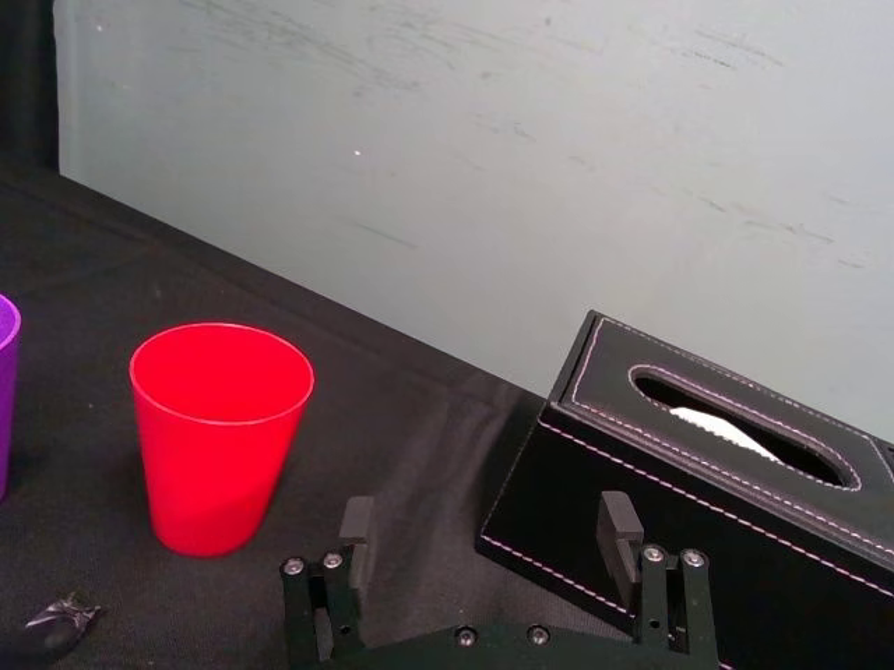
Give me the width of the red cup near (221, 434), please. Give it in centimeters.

roughly 5.6 centimeters

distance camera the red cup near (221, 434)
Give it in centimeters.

roughly 18.1 centimeters

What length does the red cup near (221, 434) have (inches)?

roughly 3.6 inches

